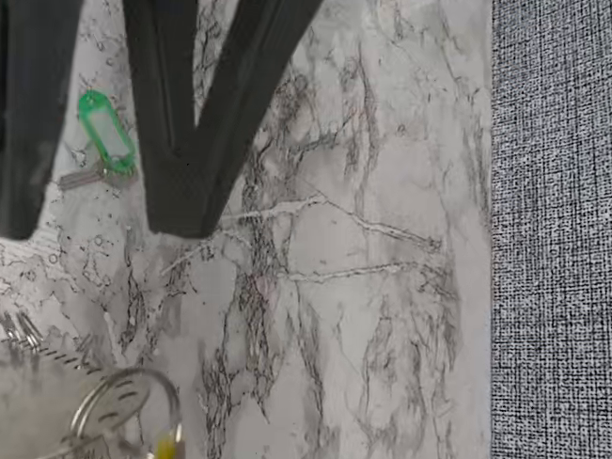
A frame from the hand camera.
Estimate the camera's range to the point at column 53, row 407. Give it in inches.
The depth is 12.1 inches.
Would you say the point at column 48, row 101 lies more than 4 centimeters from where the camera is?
Yes.
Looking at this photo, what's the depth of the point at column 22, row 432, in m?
It's about 0.293 meters away.
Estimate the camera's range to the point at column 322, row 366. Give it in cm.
Roughly 46.8 centimeters from the viewpoint.
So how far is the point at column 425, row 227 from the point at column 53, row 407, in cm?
My estimate is 38.3 centimeters.
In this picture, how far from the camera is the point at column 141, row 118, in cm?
Somewhere near 12.6 centimeters.
